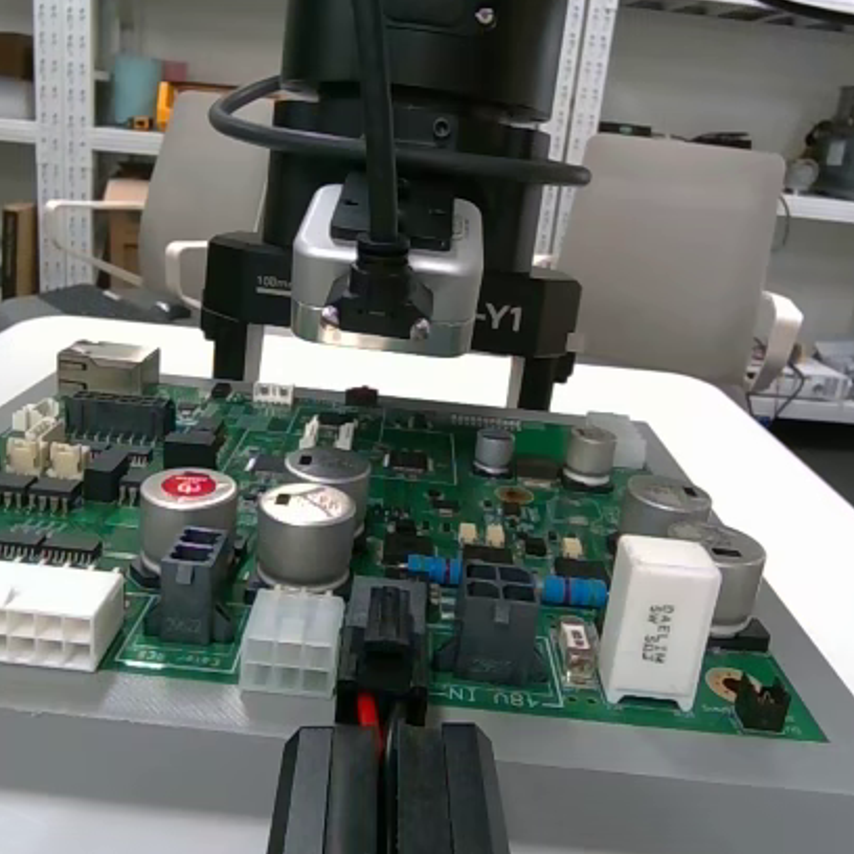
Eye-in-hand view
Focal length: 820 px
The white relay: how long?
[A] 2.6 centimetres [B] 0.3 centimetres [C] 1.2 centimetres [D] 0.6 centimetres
A
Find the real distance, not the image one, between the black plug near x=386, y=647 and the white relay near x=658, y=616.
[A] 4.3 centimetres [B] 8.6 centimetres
A
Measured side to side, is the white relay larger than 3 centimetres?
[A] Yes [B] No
B
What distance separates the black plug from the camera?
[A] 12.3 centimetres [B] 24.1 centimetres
A
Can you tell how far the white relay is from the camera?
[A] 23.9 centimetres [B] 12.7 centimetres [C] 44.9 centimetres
B
